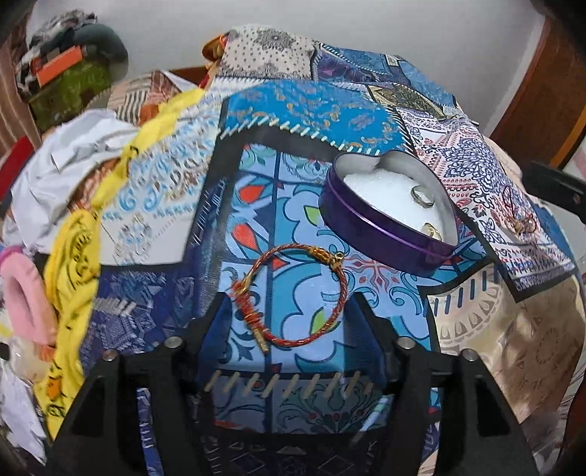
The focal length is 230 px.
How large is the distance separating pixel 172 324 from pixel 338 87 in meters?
0.446

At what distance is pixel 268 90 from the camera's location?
0.224 meters

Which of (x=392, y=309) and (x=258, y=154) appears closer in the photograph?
(x=392, y=309)

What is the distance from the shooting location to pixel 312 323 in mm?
115

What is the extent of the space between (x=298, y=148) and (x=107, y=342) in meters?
0.221

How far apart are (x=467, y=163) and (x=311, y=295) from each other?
0.229 m

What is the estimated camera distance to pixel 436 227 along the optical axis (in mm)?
138

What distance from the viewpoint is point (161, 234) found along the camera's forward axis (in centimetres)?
16.6

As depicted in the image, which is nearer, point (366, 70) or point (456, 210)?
point (456, 210)

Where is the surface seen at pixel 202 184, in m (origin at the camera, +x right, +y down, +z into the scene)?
(-0.075, -0.044, 0.179)

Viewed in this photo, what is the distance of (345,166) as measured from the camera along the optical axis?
0.514 ft

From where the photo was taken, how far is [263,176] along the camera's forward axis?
16.8 centimetres

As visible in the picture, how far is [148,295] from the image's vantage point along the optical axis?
13.9 centimetres

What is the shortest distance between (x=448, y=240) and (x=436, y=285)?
33 mm

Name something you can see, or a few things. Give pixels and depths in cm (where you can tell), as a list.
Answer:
- small reddish trinket (518, 225)
- heart-shaped purple tin (381, 229): 12.6 cm
- red bracelet (290, 297)

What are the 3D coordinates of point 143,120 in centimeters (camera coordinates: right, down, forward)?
(-47.7, -37.9, 56.1)

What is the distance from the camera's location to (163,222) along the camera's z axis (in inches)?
6.76

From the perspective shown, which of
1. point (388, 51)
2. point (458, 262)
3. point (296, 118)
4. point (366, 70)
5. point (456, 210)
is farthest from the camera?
point (388, 51)
